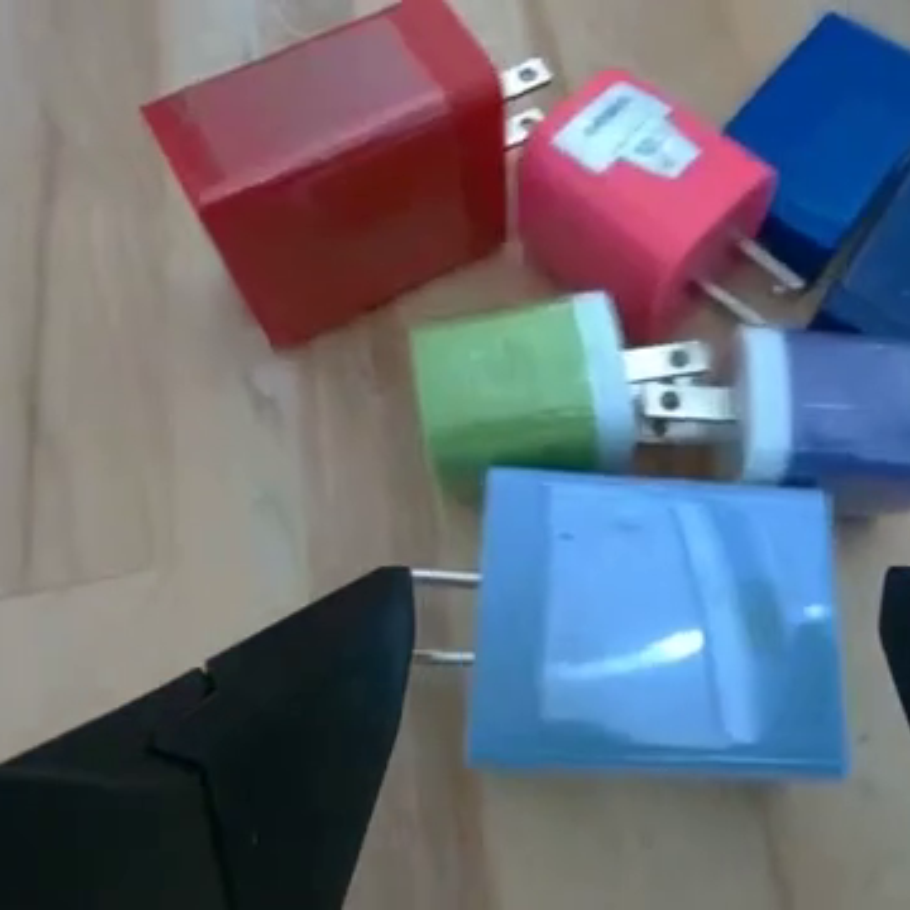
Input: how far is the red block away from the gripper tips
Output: 0.082 m
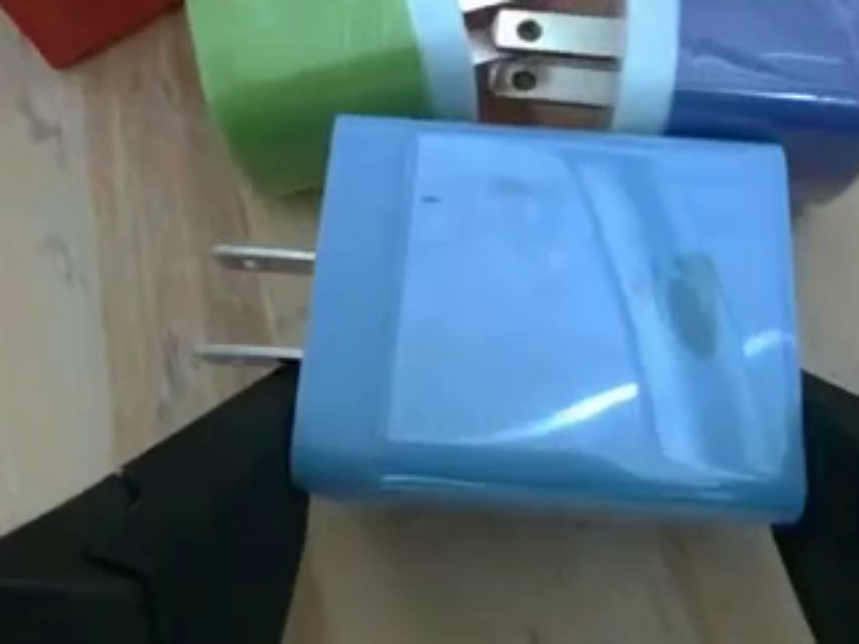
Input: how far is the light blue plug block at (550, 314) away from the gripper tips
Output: 0.021 m
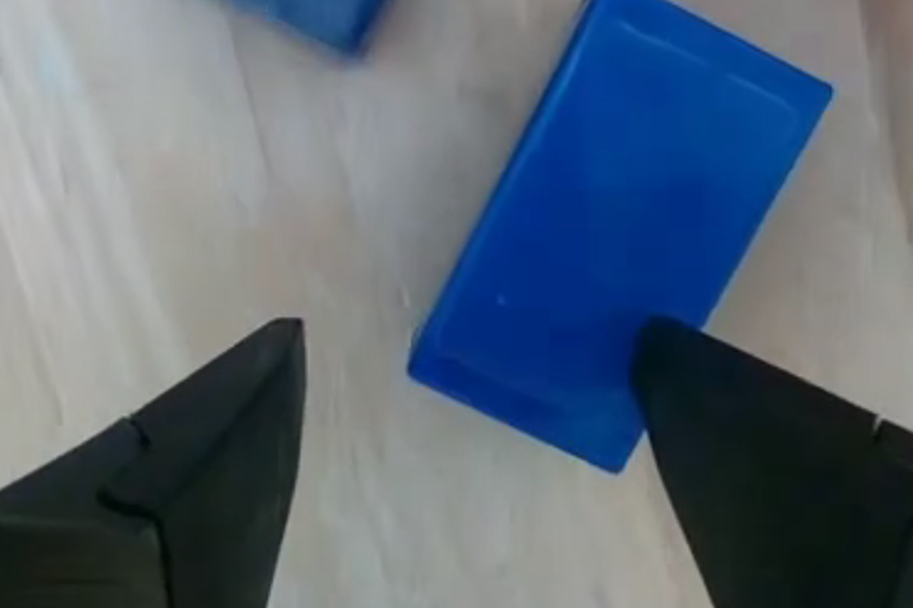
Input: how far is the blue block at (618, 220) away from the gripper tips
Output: 0.027 m
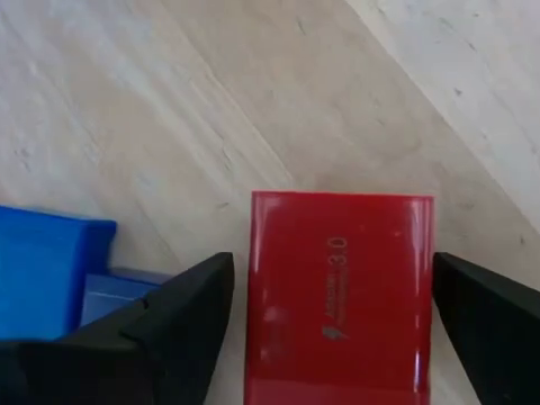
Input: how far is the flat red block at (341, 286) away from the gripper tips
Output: 0.023 m
